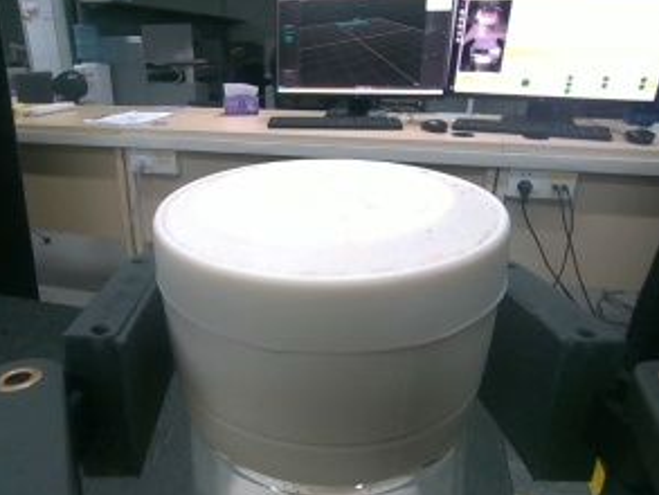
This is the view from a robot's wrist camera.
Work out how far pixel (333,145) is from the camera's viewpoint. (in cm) 147.7 centimetres
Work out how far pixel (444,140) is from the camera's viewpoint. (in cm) 142.6 centimetres
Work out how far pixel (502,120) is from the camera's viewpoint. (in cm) 165.3 centimetres
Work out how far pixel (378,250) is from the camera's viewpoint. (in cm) 6.6 centimetres
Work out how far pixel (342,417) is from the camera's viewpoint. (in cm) 6.7 centimetres
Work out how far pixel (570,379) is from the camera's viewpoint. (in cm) 7.4 centimetres
